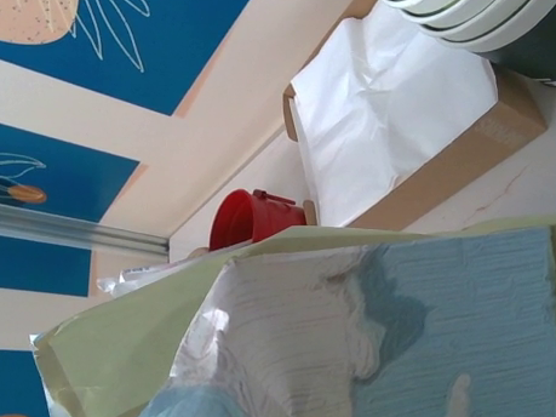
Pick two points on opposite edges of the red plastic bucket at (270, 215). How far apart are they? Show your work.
True size ≈ 9.3 cm
Opposite edges: (213, 222), (298, 206)
Apparent size = √((298 − 213)² + (222 − 206)²) = 86 px
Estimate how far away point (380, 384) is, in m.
0.116
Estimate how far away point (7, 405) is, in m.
0.777
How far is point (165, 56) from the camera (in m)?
0.544
